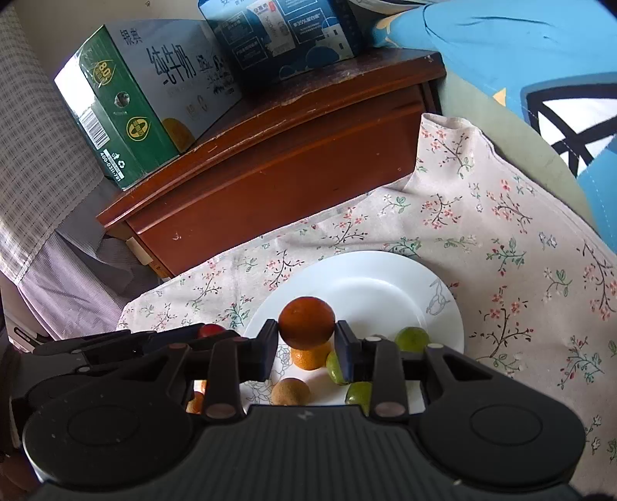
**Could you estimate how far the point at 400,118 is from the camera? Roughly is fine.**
approx. 293 mm

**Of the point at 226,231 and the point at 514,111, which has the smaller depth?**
the point at 514,111

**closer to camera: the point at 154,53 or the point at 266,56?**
the point at 154,53

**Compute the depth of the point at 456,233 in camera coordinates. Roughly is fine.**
approx. 273 mm

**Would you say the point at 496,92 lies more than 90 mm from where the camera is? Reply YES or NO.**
YES

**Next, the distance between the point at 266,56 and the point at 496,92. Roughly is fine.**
approx. 419 mm

